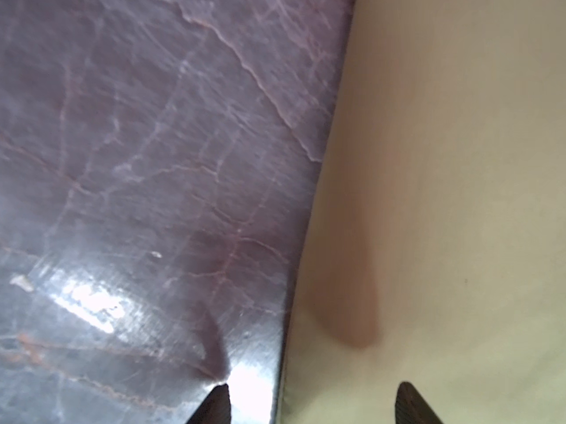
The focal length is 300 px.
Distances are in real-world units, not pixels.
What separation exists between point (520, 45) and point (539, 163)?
38 millimetres

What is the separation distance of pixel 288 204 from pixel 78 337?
0.240 ft

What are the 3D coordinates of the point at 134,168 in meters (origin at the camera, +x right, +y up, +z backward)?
(-0.041, 0.011, -0.090)

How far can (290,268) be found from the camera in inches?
4.03

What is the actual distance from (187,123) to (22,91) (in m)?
0.039

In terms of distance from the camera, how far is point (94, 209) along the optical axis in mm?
90

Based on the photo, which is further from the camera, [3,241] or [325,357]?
[325,357]

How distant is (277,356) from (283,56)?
9.3 centimetres

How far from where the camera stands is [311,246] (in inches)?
4.02

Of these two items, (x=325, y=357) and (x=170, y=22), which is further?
(x=325, y=357)

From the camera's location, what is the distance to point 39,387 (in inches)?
3.72

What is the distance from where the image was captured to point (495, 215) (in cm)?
10.0

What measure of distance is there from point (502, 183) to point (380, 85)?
0.054 metres

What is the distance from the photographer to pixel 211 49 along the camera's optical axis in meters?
0.089

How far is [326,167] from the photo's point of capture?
3.90 inches

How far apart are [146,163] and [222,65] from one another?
0.034 metres

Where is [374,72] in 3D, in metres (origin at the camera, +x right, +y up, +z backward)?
(0.030, 0.042, -0.097)

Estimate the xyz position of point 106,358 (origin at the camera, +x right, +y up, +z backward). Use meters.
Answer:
(-0.054, -0.043, -0.096)

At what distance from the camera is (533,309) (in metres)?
0.104

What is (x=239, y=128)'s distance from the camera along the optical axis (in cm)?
9.3
